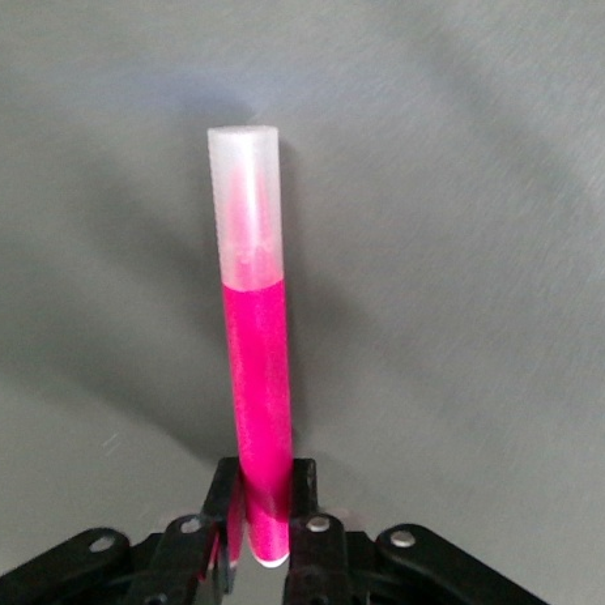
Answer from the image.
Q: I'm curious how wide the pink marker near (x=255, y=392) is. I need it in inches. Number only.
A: 0.6
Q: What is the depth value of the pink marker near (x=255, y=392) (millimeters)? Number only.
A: 130
